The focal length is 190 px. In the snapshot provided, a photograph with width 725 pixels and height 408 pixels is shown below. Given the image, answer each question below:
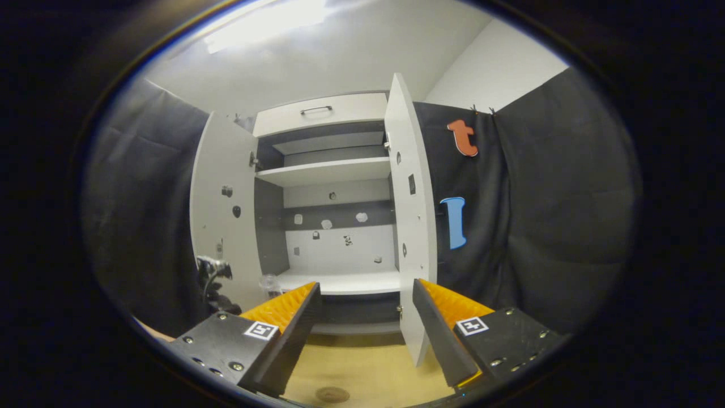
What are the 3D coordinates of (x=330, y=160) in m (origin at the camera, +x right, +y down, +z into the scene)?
(-0.156, -0.259, 0.823)

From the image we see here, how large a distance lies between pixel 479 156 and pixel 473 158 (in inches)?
2.16

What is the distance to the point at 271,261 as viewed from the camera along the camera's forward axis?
2.054ft

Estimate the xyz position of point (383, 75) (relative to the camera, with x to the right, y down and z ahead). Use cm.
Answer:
(25.1, -186.2, 167.4)

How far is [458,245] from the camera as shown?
88.7cm

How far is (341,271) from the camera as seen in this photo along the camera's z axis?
2.531ft

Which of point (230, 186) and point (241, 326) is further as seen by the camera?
point (230, 186)

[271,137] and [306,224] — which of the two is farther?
[306,224]

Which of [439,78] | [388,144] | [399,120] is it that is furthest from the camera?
[439,78]

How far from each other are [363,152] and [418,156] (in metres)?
0.591

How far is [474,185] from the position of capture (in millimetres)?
907

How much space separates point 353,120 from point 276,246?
0.633 m

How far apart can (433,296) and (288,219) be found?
2.664 ft

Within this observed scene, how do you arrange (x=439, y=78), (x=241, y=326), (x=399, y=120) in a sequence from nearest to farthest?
(x=241, y=326) < (x=399, y=120) < (x=439, y=78)

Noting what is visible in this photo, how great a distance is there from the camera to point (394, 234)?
729 millimetres

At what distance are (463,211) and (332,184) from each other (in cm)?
71.4

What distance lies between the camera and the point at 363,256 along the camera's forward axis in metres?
0.798

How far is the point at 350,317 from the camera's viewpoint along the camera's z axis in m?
0.669

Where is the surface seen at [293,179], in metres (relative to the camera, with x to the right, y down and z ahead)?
(-0.286, -0.131, 0.691)

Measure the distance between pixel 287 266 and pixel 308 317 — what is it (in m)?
0.780

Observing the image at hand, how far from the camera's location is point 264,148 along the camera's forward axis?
59.8 cm

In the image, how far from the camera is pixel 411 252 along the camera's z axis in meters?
0.368

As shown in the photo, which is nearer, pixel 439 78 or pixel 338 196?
pixel 338 196
